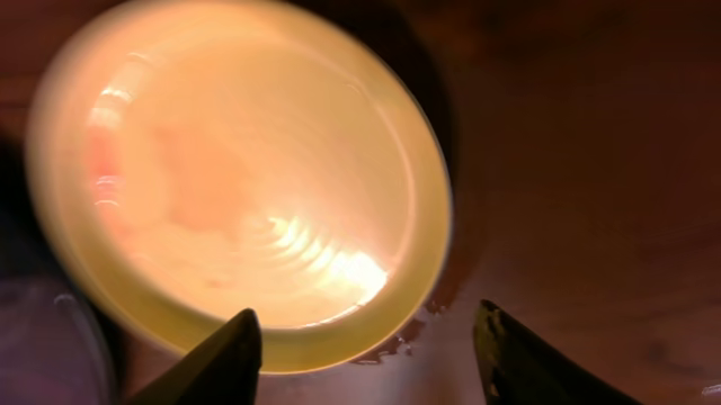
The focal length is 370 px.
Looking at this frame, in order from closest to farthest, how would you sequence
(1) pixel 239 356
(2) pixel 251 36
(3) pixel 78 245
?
(1) pixel 239 356
(2) pixel 251 36
(3) pixel 78 245

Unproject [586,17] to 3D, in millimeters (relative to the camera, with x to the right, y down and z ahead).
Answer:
(99, -80, 157)

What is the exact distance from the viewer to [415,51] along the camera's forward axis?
0.548 feet

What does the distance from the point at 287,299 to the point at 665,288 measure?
0.211 metres

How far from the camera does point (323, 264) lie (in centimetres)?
20.4

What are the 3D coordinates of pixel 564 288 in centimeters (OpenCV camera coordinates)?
(11.7, 4.9, 20.5)

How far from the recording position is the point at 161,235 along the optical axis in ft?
0.666

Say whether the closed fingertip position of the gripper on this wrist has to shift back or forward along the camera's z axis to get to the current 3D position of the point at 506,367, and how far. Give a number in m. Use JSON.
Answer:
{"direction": "back", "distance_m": 0.019}

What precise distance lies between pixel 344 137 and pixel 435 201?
0.054m

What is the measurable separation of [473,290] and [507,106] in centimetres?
10.4

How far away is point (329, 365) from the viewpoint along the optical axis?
0.684ft

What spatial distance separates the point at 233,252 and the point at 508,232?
0.496 feet

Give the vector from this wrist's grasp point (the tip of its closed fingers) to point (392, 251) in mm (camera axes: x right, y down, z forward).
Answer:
(19, -8, 103)

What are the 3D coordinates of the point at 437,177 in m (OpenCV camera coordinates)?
(0.038, -0.011, 0.175)

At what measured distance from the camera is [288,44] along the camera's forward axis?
0.516ft

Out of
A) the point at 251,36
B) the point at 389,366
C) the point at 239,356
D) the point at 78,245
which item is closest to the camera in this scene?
the point at 239,356

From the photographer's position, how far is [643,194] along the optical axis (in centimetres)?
18.2

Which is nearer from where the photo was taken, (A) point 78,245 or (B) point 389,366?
(A) point 78,245

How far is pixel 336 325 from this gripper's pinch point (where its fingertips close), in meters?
0.126

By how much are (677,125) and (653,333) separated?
0.122 meters

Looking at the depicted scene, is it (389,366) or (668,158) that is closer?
(668,158)

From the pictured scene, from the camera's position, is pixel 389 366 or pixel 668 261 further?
pixel 389 366

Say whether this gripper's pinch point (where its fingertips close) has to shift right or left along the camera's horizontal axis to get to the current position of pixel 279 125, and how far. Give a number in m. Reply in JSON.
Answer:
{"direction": "left", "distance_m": 0.037}

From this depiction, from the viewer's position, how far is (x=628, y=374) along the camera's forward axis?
222 mm

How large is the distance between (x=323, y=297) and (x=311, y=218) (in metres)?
0.050

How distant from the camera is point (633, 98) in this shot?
16.7 cm

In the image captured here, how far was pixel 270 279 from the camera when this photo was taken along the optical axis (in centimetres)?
20.9
